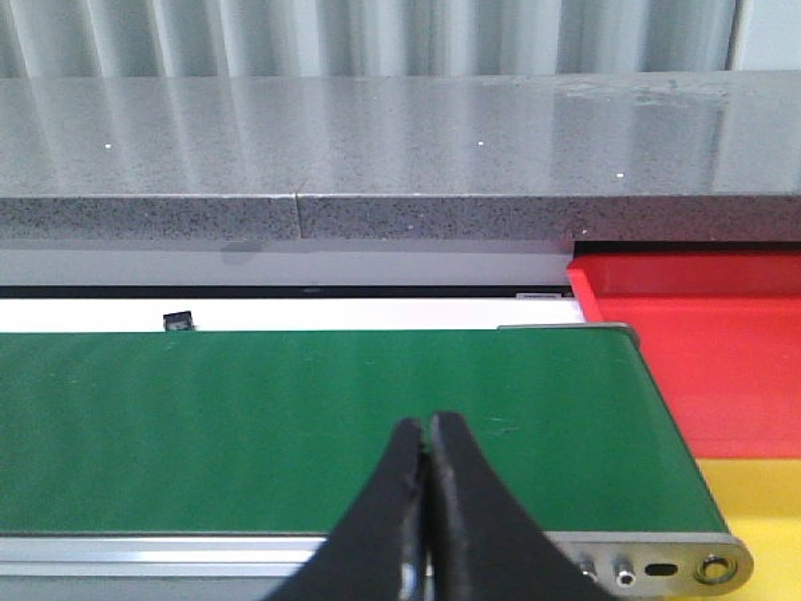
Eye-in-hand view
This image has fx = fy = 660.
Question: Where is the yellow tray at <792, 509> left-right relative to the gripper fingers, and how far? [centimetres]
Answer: right by 17.9 centimetres

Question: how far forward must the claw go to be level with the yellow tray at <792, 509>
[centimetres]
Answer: about 17.5 centimetres

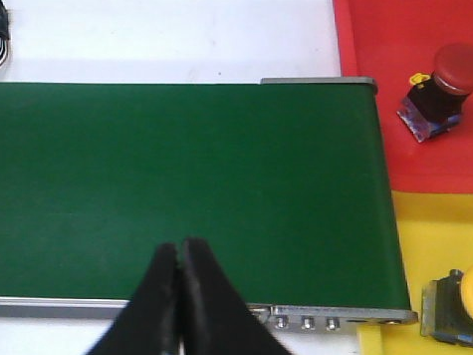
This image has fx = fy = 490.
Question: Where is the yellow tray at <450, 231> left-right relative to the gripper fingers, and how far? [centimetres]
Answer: right by 19.1 centimetres

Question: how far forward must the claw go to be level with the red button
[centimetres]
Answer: about 23.4 centimetres

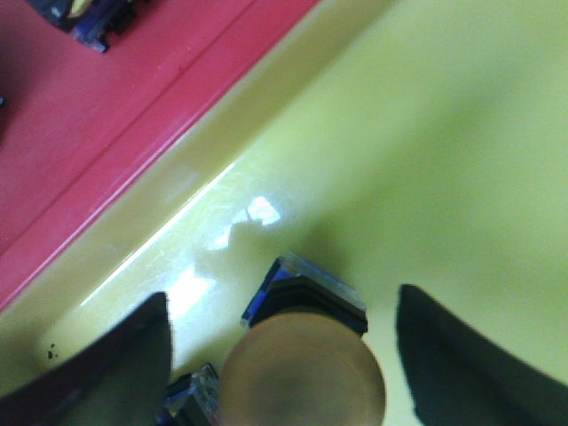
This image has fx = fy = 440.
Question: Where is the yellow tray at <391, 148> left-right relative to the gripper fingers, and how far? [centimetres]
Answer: right by 3.9 centimetres

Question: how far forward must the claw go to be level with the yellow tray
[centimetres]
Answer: about 6.8 centimetres

